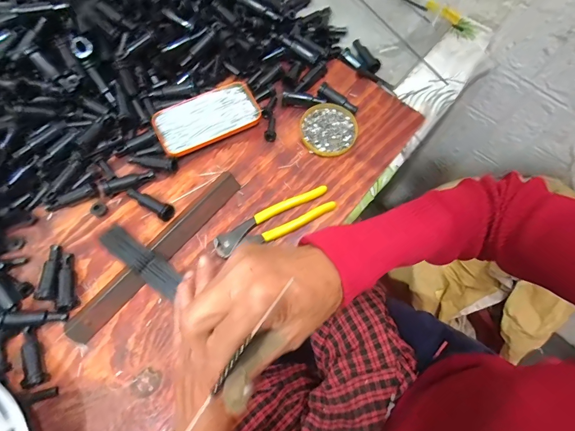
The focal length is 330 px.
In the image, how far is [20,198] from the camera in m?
0.417

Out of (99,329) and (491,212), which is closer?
(491,212)

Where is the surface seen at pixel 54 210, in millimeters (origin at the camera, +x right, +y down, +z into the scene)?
(-307, -6, 429)

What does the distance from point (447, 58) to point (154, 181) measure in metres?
0.511

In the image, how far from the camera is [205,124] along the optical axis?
479 mm

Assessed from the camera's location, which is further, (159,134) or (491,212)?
(159,134)

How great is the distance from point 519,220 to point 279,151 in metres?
0.301

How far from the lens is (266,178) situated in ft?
1.506

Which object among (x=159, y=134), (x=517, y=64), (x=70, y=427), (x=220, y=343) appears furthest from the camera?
(x=517, y=64)

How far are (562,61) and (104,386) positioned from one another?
809mm

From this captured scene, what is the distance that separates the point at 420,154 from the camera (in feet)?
2.929

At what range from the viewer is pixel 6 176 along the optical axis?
0.419m

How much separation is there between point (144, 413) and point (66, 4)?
53.6 cm

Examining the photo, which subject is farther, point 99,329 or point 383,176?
point 383,176

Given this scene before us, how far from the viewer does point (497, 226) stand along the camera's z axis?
300 mm

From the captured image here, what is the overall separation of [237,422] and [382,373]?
0.251 m

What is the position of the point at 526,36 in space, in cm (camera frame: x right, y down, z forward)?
(39.4, -29.5, 53.8)

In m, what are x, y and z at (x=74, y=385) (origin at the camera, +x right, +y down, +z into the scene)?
(-0.238, 0.190, 0.365)

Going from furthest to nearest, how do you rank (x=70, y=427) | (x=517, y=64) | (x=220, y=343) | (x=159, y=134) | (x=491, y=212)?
(x=517, y=64) > (x=159, y=134) > (x=70, y=427) > (x=491, y=212) > (x=220, y=343)

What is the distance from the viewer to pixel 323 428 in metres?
0.480

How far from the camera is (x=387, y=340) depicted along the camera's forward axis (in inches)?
19.45

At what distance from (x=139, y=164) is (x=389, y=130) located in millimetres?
370

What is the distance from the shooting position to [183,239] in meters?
0.423
